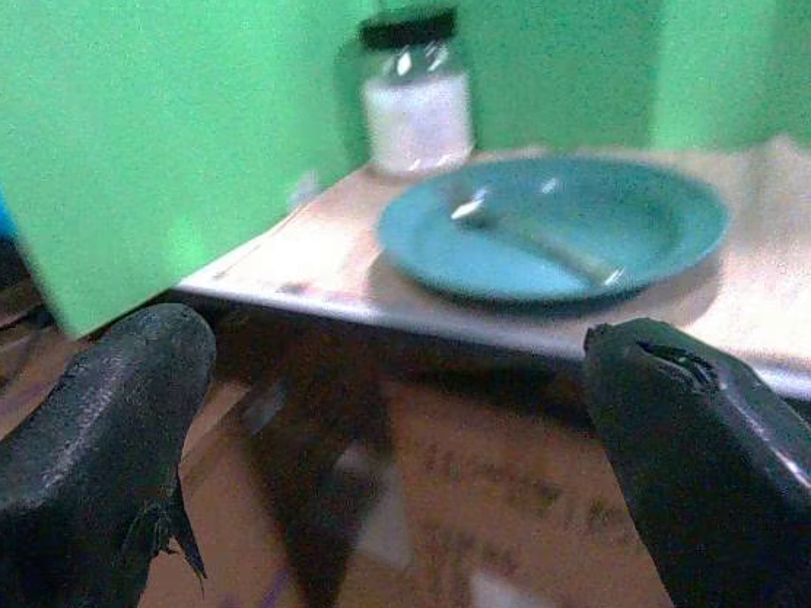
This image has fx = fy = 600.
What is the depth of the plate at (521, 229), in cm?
36.5
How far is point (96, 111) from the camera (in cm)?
39.0
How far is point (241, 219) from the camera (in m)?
0.498
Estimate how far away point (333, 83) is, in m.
0.557
